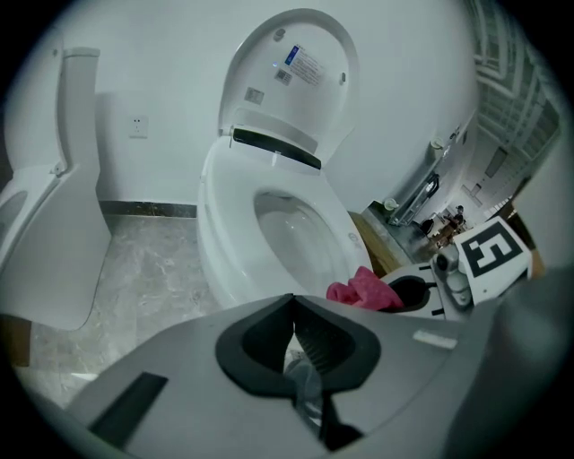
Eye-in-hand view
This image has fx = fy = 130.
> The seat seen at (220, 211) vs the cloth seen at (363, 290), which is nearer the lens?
the cloth
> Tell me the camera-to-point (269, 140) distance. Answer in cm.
33.4 cm
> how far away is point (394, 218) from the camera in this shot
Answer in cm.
117.1 cm
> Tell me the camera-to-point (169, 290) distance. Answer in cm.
40.1 cm
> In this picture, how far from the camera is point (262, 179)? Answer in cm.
32.0 cm
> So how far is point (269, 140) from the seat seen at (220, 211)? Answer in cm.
26.7 cm
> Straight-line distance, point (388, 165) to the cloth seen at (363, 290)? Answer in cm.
121.0 cm
